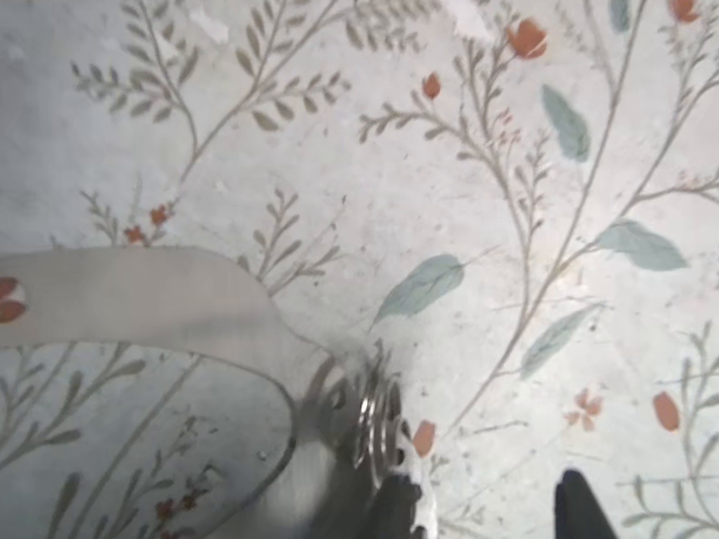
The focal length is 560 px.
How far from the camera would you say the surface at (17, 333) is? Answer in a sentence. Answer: The depth of the surface at (17, 333) is 14.5 cm.
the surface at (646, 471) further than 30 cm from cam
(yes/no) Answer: No
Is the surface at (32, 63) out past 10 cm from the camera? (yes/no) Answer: Yes
